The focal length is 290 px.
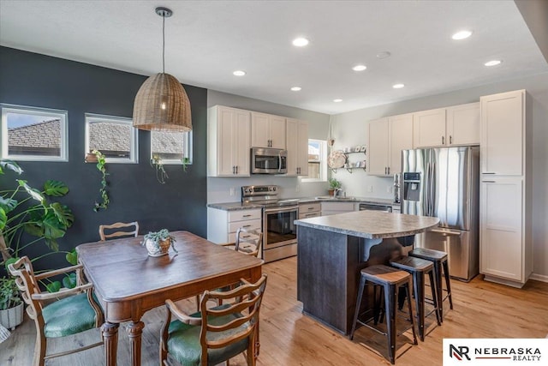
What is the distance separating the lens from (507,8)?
7.43 feet

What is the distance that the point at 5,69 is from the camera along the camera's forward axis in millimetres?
2982

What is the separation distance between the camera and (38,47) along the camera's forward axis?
9.91 ft

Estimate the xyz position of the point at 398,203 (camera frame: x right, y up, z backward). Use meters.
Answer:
(1.94, -0.32, -4.57)

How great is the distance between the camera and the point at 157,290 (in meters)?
1.63

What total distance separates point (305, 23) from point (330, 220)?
1770 mm

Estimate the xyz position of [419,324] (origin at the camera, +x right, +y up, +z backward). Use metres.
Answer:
(1.23, -1.19, -2.47)

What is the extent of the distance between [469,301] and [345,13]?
3179 millimetres

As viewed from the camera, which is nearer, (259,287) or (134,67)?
(259,287)

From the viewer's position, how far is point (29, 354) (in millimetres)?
2271

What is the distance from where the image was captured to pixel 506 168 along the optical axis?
355cm

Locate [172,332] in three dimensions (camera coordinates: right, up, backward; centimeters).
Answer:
(-60, -88, -174)

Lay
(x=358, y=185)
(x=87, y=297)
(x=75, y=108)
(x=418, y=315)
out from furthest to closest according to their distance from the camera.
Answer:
(x=358, y=185)
(x=75, y=108)
(x=418, y=315)
(x=87, y=297)

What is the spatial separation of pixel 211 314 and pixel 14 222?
290 cm

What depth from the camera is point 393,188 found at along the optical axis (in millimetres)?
5227

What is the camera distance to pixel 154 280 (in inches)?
68.7

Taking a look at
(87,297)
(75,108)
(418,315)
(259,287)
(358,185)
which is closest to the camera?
(259,287)

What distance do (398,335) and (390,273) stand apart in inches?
19.5

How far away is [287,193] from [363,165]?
5.17ft

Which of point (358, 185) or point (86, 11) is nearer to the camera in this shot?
point (86, 11)

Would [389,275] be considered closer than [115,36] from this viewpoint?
Yes

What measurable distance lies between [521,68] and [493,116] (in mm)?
640

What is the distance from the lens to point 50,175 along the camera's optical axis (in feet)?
10.6
